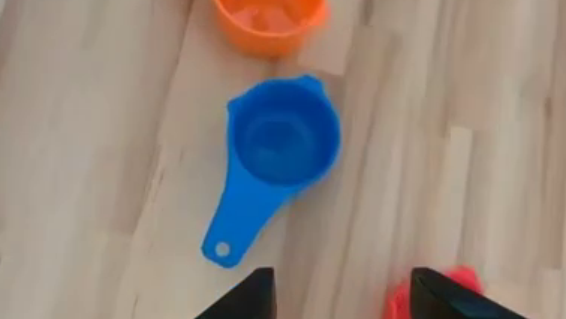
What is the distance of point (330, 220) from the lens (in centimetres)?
38.4

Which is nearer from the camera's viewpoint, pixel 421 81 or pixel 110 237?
pixel 110 237

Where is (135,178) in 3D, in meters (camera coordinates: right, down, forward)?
(-0.113, 0.016, 0.375)

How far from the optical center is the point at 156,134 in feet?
1.263

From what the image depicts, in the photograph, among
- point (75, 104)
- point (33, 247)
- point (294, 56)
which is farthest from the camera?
point (294, 56)

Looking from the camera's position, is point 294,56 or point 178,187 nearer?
point 178,187

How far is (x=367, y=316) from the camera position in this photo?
370mm

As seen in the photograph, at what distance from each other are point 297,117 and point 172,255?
0.141 meters

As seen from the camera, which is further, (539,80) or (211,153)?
(539,80)

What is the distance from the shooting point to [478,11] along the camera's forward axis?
1.457 ft

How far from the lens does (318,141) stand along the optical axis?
0.373 meters

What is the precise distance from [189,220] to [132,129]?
8.4 cm

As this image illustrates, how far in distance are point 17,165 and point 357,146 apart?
261mm

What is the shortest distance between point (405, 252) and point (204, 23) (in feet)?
0.816

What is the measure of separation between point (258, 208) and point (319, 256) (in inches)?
2.95

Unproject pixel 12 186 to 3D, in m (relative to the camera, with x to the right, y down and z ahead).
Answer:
(-0.199, 0.020, 0.364)

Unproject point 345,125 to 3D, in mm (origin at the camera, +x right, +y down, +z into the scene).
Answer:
(52, -28, 404)

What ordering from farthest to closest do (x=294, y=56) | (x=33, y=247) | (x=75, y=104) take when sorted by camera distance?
(x=294, y=56) > (x=75, y=104) > (x=33, y=247)

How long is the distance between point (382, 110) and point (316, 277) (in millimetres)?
151

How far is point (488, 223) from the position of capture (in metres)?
0.399

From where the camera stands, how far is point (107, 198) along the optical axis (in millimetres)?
369

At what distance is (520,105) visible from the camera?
0.427 metres

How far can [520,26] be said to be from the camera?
1.463 ft
